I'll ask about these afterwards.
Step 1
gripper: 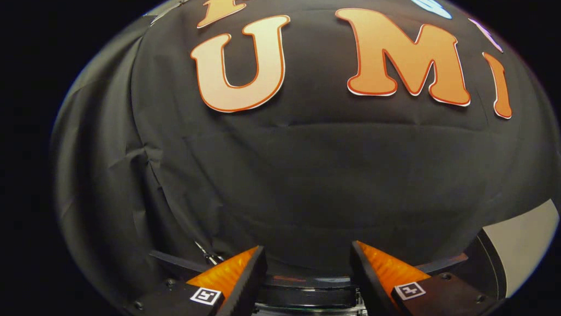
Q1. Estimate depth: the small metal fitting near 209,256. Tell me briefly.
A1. It's about 0.639 m away.

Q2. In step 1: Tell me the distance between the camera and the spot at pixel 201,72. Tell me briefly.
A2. It's roughly 0.469 m from the lens.

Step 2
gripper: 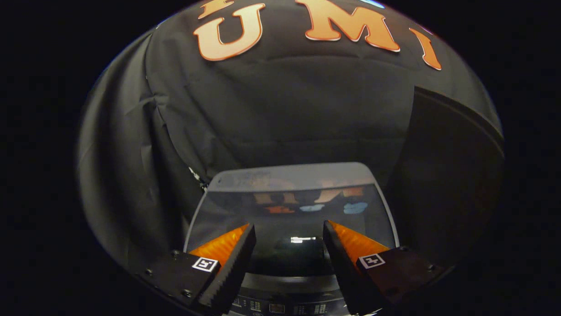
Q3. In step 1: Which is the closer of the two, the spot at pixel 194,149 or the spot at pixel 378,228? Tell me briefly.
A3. It's the spot at pixel 378,228.

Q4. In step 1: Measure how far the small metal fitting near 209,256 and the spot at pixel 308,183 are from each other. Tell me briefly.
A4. Looks like 0.618 m.

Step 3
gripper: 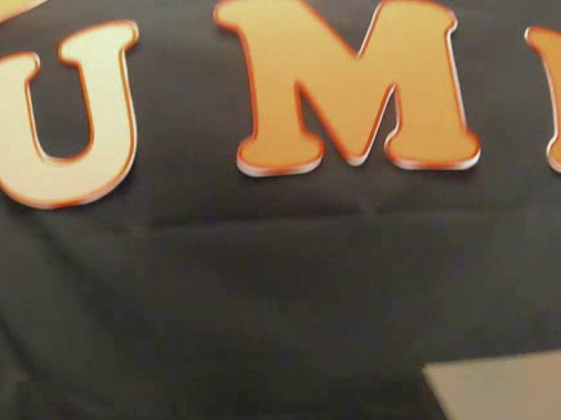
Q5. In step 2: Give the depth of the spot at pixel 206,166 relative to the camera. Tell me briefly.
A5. Roughly 0.720 m.

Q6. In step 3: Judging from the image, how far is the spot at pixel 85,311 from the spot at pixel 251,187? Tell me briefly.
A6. roughly 0.368 m

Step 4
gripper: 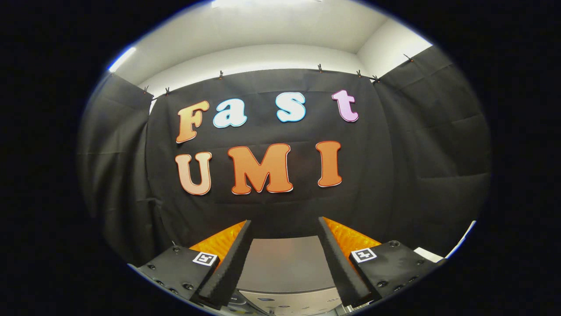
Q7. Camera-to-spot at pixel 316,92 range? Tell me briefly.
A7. Estimated at 0.891 m.

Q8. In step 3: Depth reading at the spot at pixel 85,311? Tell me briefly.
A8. Roughly 0.624 m.

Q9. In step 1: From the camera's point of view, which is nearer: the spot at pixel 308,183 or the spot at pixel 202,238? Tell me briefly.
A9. The spot at pixel 308,183 sits closer.

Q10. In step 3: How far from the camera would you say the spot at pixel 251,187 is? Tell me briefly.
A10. It's 0.607 m away.

